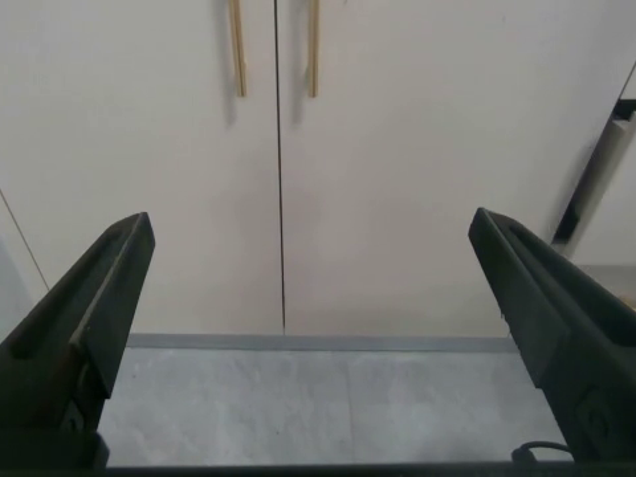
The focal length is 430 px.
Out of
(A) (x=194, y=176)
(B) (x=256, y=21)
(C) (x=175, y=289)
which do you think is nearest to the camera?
(B) (x=256, y=21)

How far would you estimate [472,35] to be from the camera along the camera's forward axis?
1.597ft

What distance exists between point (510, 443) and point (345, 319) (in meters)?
0.382

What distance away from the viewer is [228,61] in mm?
484

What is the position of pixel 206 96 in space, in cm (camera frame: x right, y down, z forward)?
(-13.4, -16.9, 50.5)

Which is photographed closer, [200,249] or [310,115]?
[310,115]

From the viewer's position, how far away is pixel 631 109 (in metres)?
0.554

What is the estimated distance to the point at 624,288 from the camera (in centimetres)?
73.4

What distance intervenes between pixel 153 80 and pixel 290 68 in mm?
162

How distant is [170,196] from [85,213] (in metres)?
0.133

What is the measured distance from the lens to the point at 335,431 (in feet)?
2.616

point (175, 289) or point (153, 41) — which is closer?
point (153, 41)

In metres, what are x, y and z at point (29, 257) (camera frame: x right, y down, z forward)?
(-0.455, 0.030, 0.642)

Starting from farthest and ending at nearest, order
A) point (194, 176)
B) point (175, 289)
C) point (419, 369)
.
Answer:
point (419, 369)
point (175, 289)
point (194, 176)

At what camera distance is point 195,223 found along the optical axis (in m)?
0.619

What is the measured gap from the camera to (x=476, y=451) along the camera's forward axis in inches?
31.04

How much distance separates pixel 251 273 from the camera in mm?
685

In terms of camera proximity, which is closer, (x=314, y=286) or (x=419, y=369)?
(x=314, y=286)

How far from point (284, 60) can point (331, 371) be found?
62.7cm

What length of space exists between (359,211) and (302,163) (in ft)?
0.367

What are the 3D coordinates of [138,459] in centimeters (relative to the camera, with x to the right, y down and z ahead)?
(-31.9, 39.2, 73.3)

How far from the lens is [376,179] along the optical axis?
1.944ft

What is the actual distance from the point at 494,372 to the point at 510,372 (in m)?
0.033
